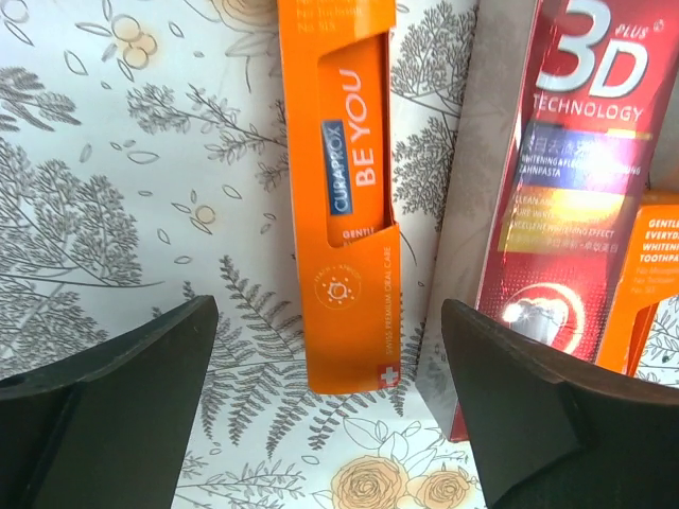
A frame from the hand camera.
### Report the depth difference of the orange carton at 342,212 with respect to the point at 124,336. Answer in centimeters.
~4.0 centimetres

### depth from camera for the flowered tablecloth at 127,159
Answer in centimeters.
~16.0 centimetres

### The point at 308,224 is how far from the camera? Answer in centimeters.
~13.9 centimetres

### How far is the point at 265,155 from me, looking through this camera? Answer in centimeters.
~16.6 centimetres

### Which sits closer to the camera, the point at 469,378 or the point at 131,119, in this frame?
the point at 469,378

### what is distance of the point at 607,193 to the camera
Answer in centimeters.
~14.3 centimetres

